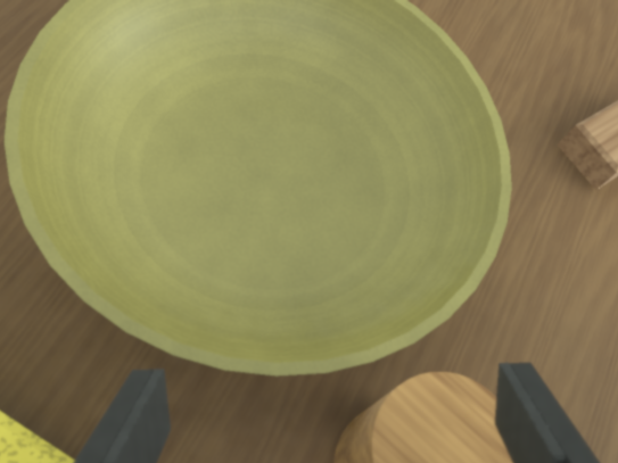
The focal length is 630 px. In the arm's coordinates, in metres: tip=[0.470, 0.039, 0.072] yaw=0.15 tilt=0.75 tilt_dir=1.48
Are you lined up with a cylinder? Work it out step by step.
Cylinder: pixel (427, 461)
Where the gripper would land, going straight down: (292, 435)
Offset right in the image ≈ 0.024 m
Offset up in the image ≈ -0.011 m
Image right, in the arm's axes = (cos(yaw), sin(yaw)) = (cos(0.15), sin(0.15)) = (0.989, 0.149)
Image up, in the arm's axes = (-sin(yaw), cos(yaw)) = (-0.149, 0.989)
Move = offset right × image right + offset up × image up = 0.024 × (0.989, 0.149) + (-0.011) × (-0.149, 0.989) = (0.025, -0.007) m
Target = tip + move = (0.470, 0.039) + (0.025, -0.007) = (0.495, 0.032) m
Length of the move = √(0.025² + (-0.007)²) = 0.026 m
Lined up (within 0.02 m)? 0.026 ≥ 0.02, so no
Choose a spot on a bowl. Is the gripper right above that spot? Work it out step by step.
Bowl: pixel (260, 174)
Where the gripper would land, going straight down: (292, 435)
Offset right in the image ≈ -0.011 m
Offset up in the image ≈ 0.077 m
Image right, in the arm's axes = (cos(yaw), sin(yaw)) = (cos(0.15), sin(0.15)) = (0.989, 0.149)
Image up, in the arm's axes = (-sin(yaw), cos(yaw)) = (-0.149, 0.989)
Move = offset right × image right + offset up × image up = -0.011 × (0.989, 0.149) + 0.077 × (-0.149, 0.989) = (-0.022, 0.075) m
Target = tip + move = (0.470, 0.039) + (-0.022, 0.075) = (0.448, 0.114) m
Length of the move = √((-0.022)² + 0.075²) = 0.078 m
Lined up (within 0.02 m)? 0.078 ≥ 0.02, so no
